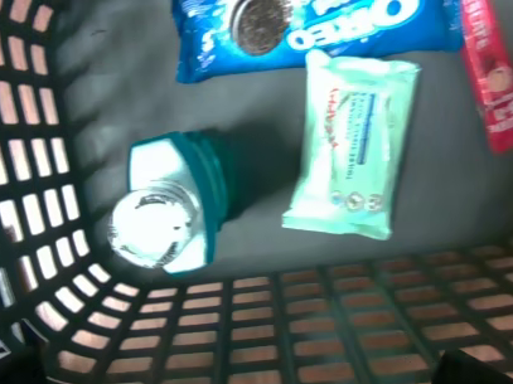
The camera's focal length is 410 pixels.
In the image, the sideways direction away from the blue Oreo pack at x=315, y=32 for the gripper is left.
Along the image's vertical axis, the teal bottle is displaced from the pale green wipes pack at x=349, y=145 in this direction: down.
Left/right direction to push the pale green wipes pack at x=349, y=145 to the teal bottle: left.
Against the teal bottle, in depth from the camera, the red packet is farther.
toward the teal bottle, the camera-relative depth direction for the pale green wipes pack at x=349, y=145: closer
